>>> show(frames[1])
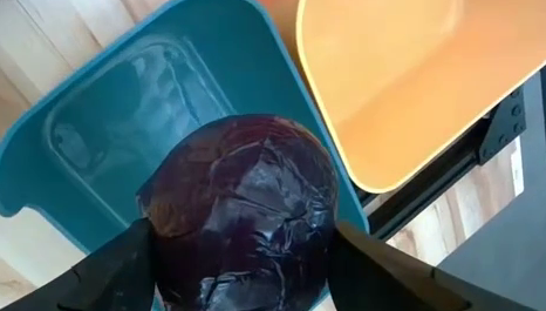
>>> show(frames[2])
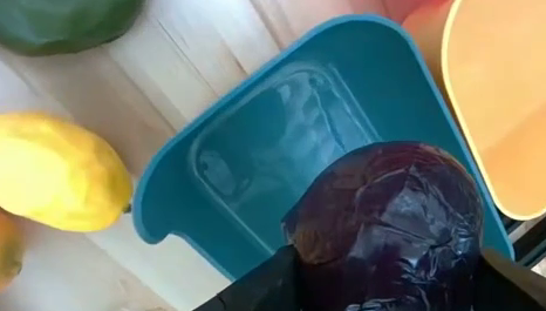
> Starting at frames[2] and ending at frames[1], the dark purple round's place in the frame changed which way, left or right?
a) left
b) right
a)
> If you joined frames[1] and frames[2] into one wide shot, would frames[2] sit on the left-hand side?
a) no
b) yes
b)
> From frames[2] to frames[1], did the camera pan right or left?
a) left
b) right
b)
